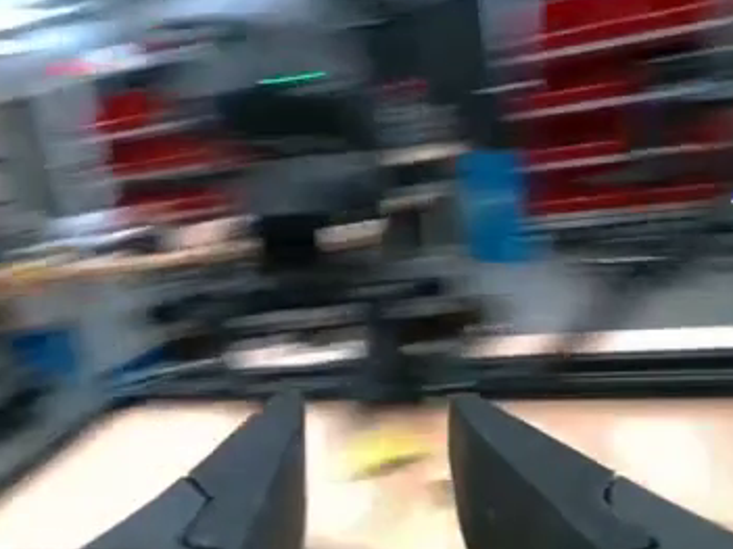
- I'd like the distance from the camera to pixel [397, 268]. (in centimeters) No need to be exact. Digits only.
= 68
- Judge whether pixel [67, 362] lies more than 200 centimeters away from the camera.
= Yes.
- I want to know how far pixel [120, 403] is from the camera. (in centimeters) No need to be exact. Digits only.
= 82
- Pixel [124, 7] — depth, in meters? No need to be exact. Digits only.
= 4.29
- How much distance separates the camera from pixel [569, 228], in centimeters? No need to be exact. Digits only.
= 404
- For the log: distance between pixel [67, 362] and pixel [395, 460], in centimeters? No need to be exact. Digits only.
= 315
